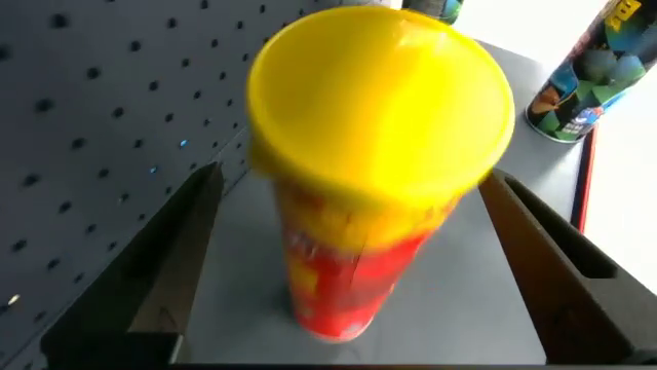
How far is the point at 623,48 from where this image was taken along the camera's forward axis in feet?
0.954

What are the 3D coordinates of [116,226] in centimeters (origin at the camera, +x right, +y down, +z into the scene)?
(-14.4, 2.5, 22.7)

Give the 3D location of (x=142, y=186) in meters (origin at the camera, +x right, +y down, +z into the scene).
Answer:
(-0.129, -0.003, 0.232)

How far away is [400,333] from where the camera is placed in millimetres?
259

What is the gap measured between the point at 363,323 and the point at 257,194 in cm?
16.8

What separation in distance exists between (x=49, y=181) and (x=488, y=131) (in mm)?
208

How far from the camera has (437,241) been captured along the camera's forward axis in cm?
30.5

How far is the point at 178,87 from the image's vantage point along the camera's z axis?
223 millimetres

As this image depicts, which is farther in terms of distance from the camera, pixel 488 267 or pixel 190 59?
pixel 488 267

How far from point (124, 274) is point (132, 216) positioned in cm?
18.4

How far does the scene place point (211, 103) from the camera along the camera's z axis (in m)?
0.259

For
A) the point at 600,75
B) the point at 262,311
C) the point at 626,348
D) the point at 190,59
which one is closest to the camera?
the point at 626,348

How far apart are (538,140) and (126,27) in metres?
0.400

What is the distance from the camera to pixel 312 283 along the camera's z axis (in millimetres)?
157

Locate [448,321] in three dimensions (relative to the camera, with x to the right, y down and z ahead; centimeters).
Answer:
(9.4, 10.3, 26.4)

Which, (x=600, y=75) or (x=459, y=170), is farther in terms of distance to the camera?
(x=600, y=75)

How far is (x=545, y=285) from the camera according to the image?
3.50 inches

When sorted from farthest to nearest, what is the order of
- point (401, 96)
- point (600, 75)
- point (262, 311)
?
point (600, 75) > point (262, 311) > point (401, 96)

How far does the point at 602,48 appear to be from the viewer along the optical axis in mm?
300

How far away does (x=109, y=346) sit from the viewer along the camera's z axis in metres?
0.061

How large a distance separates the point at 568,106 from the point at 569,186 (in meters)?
0.084

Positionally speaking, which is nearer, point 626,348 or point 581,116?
point 626,348

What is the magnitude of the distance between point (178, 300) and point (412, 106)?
0.082 meters
